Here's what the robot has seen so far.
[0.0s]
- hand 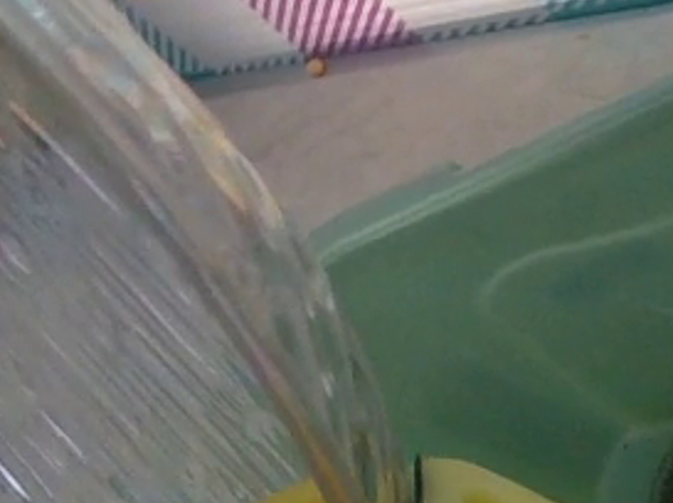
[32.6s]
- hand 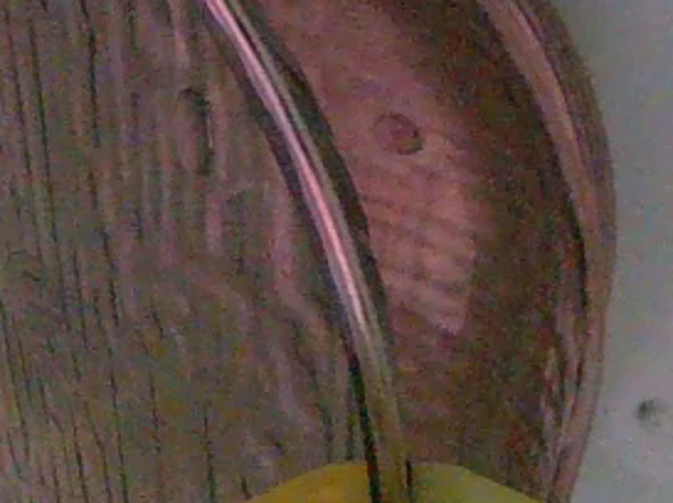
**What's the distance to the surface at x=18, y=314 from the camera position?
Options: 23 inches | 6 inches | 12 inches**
6 inches

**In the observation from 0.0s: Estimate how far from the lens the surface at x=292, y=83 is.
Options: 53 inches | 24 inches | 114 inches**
24 inches

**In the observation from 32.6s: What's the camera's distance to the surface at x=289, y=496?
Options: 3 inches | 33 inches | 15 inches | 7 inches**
3 inches

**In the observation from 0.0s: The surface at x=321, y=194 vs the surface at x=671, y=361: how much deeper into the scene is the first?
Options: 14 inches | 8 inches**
8 inches

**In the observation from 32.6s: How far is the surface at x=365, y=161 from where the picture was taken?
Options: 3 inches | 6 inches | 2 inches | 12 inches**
6 inches

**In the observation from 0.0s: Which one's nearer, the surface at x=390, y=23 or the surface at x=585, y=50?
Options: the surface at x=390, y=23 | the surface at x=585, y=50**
the surface at x=585, y=50

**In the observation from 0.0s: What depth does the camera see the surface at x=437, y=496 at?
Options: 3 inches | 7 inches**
3 inches

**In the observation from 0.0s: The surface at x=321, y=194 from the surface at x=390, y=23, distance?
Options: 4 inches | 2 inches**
4 inches

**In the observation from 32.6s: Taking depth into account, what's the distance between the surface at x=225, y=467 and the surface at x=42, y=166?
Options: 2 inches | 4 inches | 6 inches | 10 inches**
2 inches

